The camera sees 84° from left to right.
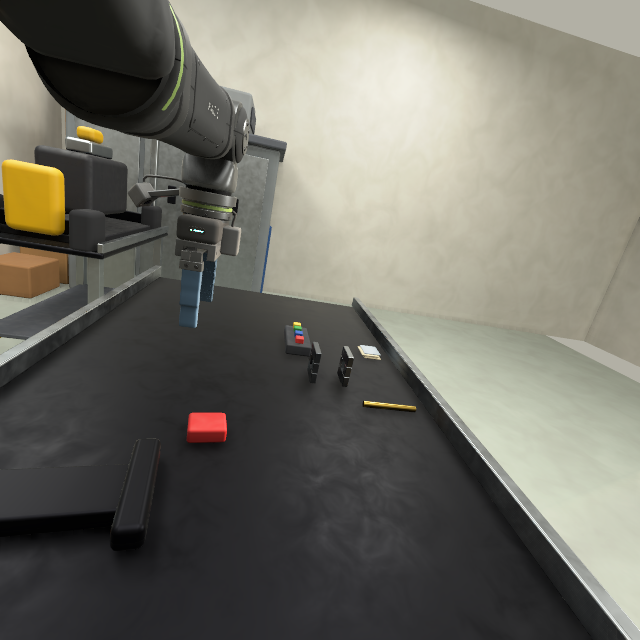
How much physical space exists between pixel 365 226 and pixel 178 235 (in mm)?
4866

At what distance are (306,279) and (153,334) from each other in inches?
165.08

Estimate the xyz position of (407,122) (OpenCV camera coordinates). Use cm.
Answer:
(115.3, -260.1, 468.0)

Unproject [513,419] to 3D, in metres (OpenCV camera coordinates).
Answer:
(1.556, 0.800, 2.856)

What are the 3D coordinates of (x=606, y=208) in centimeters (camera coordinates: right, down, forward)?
(436.4, -169.8, 541.2)

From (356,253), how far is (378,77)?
7.239 feet

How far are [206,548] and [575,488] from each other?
98.37 inches

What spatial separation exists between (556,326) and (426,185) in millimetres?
3349

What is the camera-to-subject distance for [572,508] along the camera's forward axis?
1.977 m

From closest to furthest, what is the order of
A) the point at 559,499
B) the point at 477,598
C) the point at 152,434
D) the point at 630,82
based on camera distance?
the point at 477,598 < the point at 152,434 < the point at 559,499 < the point at 630,82

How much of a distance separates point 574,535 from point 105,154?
3.505 m

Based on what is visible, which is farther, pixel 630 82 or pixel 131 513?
pixel 630 82

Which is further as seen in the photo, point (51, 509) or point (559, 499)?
point (559, 499)

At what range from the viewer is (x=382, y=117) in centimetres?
462.3

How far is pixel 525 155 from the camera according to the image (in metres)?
5.006

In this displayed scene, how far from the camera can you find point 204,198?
0.424 meters

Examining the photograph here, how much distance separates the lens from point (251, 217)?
3.668 metres

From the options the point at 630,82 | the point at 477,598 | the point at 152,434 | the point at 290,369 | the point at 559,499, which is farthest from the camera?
the point at 630,82

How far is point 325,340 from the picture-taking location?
50.98 inches

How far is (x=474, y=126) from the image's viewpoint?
4.798m

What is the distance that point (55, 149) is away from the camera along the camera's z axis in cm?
199.9

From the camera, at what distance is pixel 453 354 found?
4.109 meters

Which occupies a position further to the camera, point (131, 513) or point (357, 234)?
point (357, 234)
